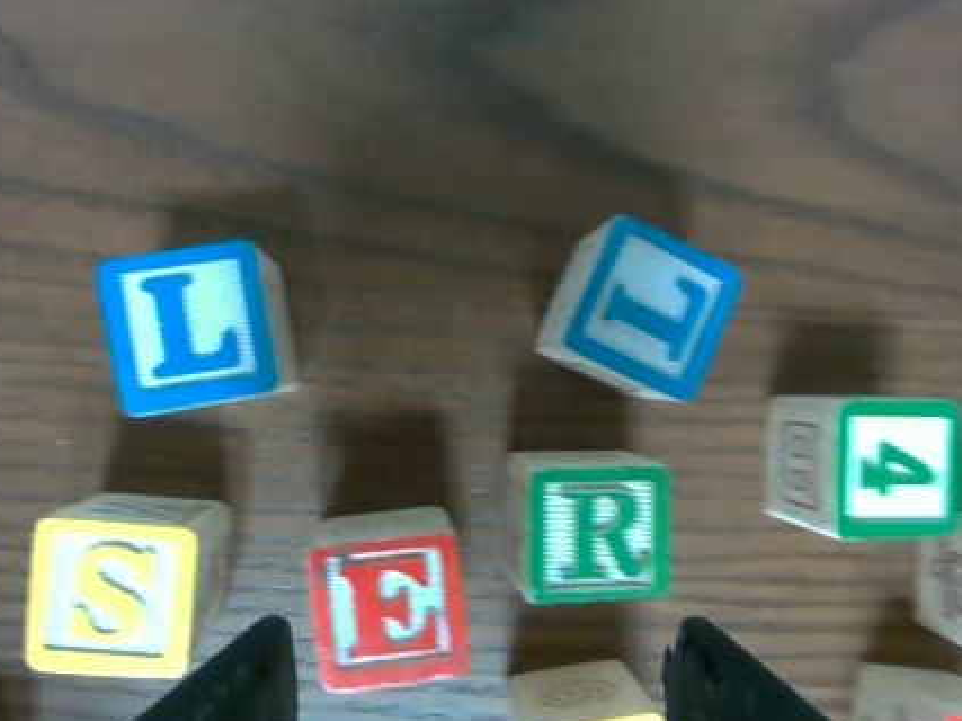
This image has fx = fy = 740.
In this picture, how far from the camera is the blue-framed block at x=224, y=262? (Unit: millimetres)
140 millimetres
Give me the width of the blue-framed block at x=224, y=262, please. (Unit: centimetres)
3.0 centimetres
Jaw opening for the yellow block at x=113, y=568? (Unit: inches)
1.2 inches
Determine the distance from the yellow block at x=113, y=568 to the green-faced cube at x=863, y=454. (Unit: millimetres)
155 millimetres
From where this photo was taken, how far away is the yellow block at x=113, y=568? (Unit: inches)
5.5 inches
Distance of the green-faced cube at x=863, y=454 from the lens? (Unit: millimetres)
156 millimetres
